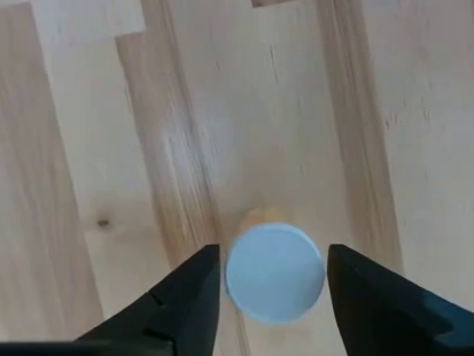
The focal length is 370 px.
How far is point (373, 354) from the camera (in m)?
0.08
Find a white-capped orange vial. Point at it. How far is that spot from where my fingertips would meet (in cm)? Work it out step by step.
Where the fingertips would meet: pixel (284, 263), depth ≈ 10.9 cm
White-capped orange vial: pixel (274, 270), depth ≈ 9.5 cm
Forward = object depth − fingertip depth = 9.5 − 10.9 = -1.4 cm
Right of the fingertips ≈ -0.4 cm
Down from the fingertips ≈ -0.1 cm
Total distance = √(forward² + right² + down²) = √((-1.4)² + (-0.4)² + (-0.1)²) = 1.5 cm
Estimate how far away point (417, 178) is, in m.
0.16
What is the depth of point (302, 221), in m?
0.16
